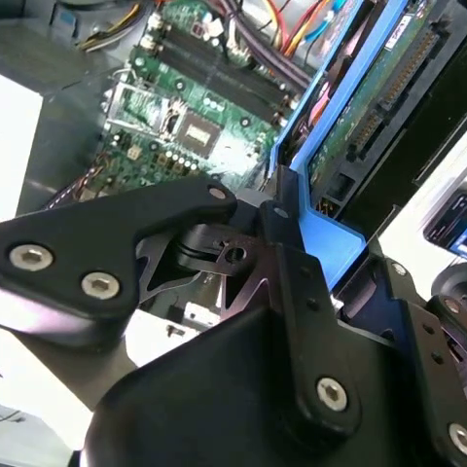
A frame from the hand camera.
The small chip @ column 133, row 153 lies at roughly 0.42 m from the camera.
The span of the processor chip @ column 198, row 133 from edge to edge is 0.04 m.
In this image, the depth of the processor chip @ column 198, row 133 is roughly 0.41 m.
